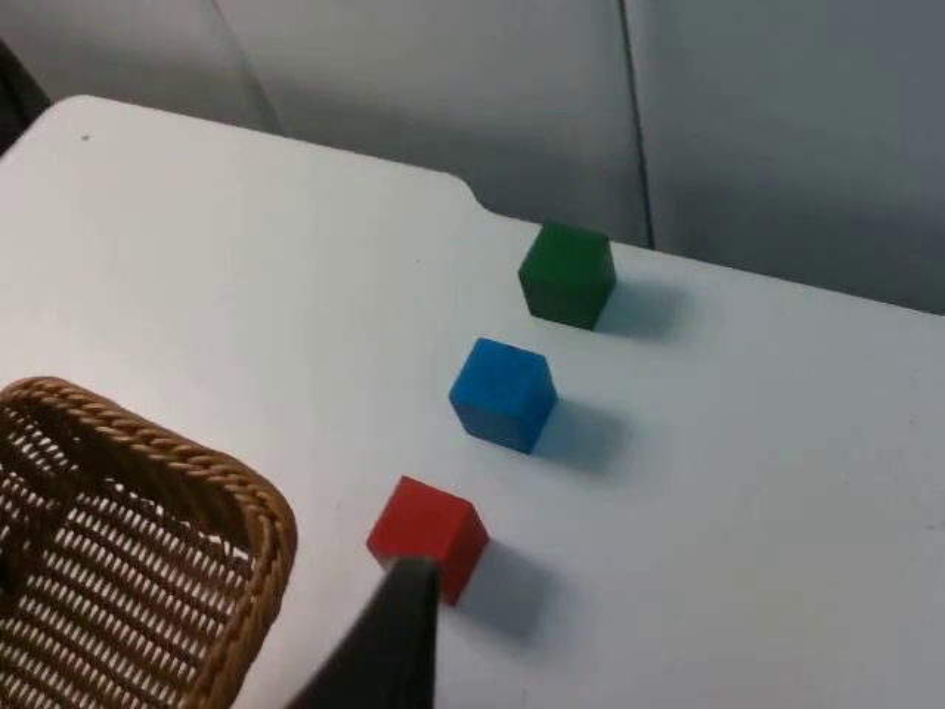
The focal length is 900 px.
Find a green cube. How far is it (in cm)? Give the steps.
Position in the image: (566, 273)
Edges: (555, 321), (579, 230)
Apparent size = sqrt((579 - 555)**2 + (321 - 230)**2) = 94 px
True size ~ 6.7 cm
Depth = focal length * true size / apparent size = 900 * 6.7 / 94 = 64.1 cm
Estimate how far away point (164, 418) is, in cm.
68.7
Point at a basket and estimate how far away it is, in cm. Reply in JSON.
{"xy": [149, 547], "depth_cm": 58.1}
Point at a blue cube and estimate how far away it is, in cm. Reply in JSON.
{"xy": [504, 395], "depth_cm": 56.2}
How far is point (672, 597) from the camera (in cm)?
51.9
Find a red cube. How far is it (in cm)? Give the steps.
Position in the image: (424, 520)
Edges: (384, 511), (475, 562)
Apparent size = sqrt((475 - 384)**2 + (562 - 511)**2) = 104 px
True size ~ 6.5 cm
Depth = focal length * true size / apparent size = 900 * 6.5 / 104 = 56.2 cm
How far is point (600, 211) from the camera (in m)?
0.790
